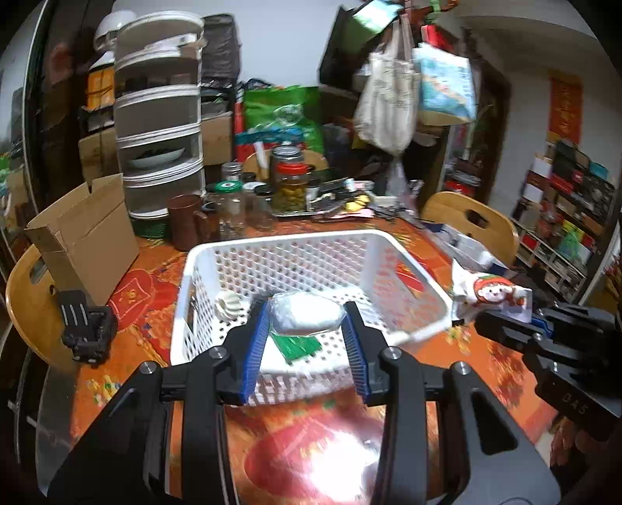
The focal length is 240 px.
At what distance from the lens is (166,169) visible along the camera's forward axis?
49.0cm

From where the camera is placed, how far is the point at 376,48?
2.199 feet

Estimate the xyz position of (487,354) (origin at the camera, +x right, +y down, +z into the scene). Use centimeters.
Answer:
(32.6, 19.5, 30.0)

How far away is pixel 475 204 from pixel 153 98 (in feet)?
3.384

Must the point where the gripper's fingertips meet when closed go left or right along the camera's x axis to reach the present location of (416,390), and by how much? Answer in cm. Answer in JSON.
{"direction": "right", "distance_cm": 3.5}

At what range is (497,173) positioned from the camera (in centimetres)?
235.4

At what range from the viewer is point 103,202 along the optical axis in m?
0.332

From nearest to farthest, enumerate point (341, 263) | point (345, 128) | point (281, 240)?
point (281, 240)
point (341, 263)
point (345, 128)

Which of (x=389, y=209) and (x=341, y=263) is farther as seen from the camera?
(x=389, y=209)

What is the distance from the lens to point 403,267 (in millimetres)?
331

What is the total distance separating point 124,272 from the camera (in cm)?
41.4

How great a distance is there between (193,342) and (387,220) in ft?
2.130

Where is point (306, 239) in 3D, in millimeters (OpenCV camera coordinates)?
(2, -9, 360)

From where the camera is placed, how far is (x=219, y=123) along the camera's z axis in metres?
0.840

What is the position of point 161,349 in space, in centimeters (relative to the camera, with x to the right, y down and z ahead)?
(-21.9, 15.9, 29.4)

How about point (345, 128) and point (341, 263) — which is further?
point (345, 128)

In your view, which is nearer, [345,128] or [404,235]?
[404,235]

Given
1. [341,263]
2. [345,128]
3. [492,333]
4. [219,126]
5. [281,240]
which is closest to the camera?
[492,333]

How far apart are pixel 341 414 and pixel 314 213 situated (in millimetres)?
520

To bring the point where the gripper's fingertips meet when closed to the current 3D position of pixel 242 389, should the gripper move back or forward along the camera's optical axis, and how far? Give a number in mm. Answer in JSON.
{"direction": "back", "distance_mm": 64}

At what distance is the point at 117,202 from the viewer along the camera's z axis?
1.252 ft

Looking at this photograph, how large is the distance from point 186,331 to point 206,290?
0.419ft

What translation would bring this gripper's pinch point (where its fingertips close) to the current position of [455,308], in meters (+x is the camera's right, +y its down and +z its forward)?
(0.101, 0.007, 0.002)

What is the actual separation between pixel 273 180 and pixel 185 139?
0.279 m

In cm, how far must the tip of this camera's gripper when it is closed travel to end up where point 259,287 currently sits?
25.9

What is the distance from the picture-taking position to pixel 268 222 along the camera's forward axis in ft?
1.987

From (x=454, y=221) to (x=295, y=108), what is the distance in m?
0.838
